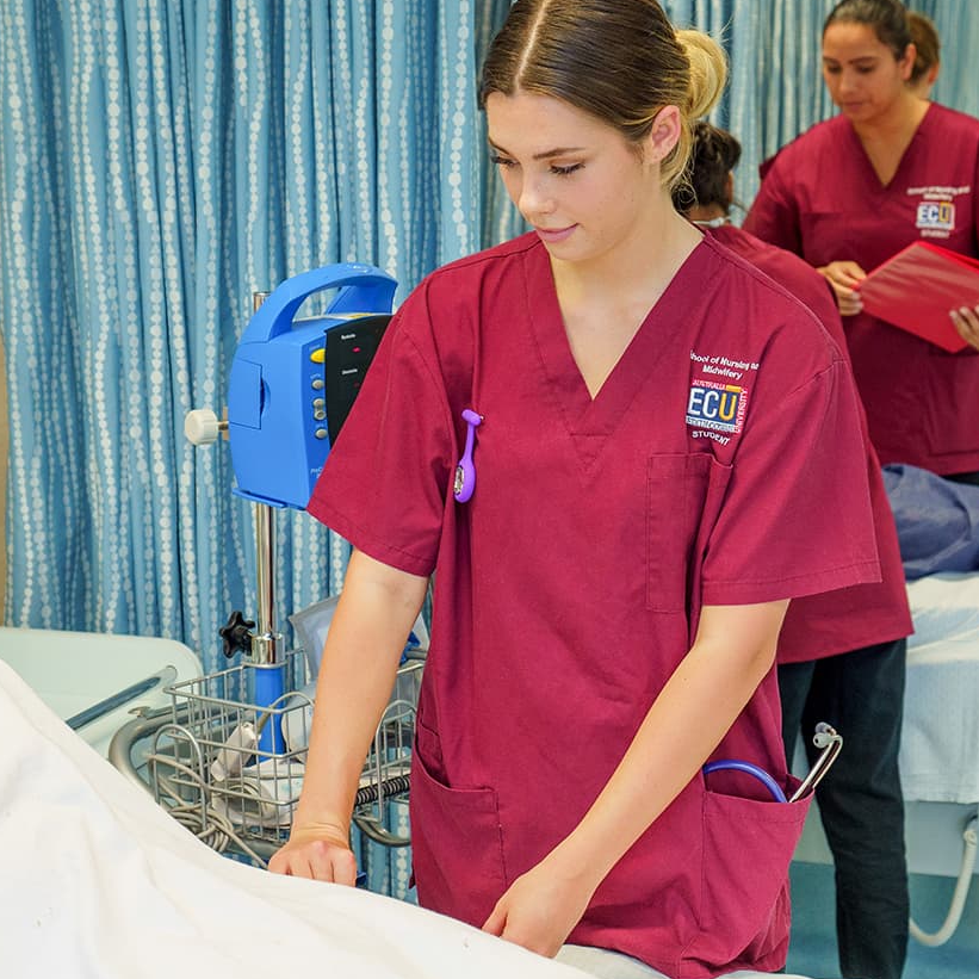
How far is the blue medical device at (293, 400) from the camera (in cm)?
199.4
